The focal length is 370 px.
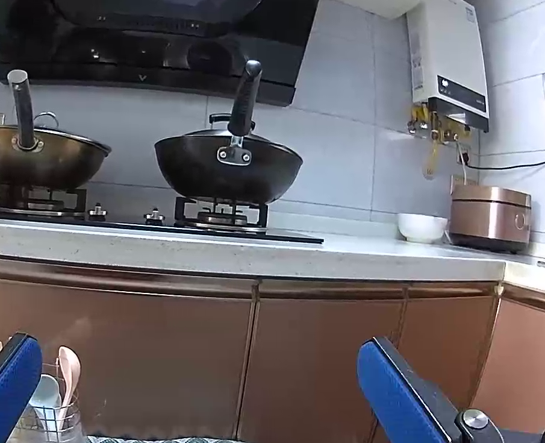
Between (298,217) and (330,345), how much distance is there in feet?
2.054

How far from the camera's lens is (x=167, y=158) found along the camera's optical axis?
0.724m

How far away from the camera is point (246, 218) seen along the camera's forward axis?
84.4cm

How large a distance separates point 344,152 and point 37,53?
1007 millimetres

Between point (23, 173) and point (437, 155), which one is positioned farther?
point (437, 155)

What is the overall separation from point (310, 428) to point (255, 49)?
93.6 centimetres

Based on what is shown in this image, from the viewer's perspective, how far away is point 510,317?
711 millimetres

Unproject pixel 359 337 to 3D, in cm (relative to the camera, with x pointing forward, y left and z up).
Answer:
(61.7, -15.7, -19.8)

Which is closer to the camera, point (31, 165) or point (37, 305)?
point (37, 305)

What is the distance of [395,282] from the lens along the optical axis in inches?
24.89

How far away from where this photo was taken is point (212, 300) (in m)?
0.525

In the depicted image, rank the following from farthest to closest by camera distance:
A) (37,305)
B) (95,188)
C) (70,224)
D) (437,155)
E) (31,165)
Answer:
(437,155) → (95,188) → (31,165) → (70,224) → (37,305)

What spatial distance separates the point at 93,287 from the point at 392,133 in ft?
3.782

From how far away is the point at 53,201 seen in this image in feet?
2.322

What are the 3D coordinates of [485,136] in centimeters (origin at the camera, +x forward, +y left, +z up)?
(140.3, -94.7, 36.2)

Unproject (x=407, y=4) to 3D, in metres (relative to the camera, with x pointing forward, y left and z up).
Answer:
(1.152, -0.542, 0.791)

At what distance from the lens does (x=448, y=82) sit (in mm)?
1197

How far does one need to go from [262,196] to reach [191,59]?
1.619 ft

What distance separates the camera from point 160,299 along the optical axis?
500 mm

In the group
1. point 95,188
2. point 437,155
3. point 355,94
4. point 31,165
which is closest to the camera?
point 31,165

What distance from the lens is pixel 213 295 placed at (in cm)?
52.4

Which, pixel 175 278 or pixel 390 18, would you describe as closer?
pixel 175 278

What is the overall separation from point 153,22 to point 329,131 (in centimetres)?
65.5
